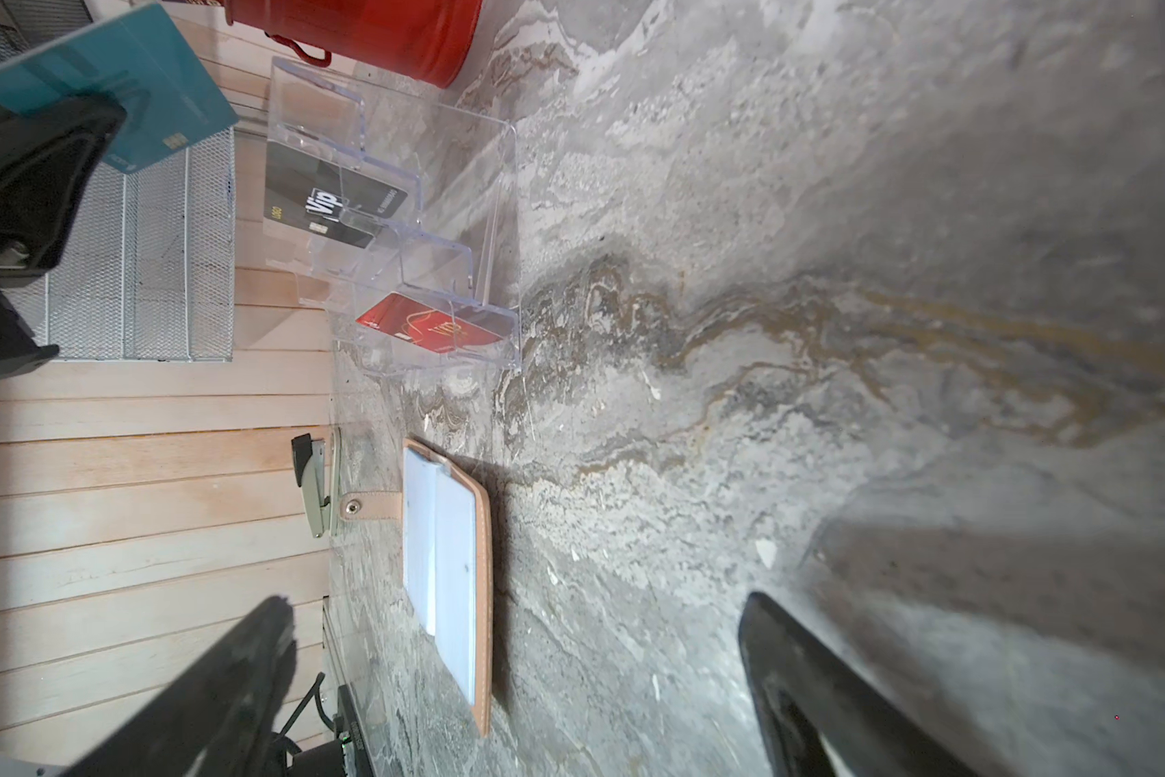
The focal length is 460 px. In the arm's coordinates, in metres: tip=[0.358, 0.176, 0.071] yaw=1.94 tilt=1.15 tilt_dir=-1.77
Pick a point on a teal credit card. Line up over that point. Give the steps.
Teal credit card: pixel (127, 59)
Where the gripper would land: (699, 566)
Error right in the image: about -0.098 m
Error up in the image: about 0.143 m
Image right, in the arm's axes = (cos(yaw), sin(yaw)) = (cos(1.94), sin(1.94)) = (-0.361, 0.933)
Image up, in the arm's axes = (-sin(yaw), cos(yaw)) = (-0.933, -0.361)
Move = error right * image right + error up * image up = -0.098 * (-0.361, 0.933) + 0.143 * (-0.933, -0.361) = (-0.098, -0.143) m
New position = tip + move = (0.358, 0.176) + (-0.098, -0.143) = (0.260, 0.033) m
Length of the move = sqrt((-0.098)^2 + (-0.143)^2) = 0.173 m
Lined up already (within 0.02 m)? 0.173 >= 0.02, so no
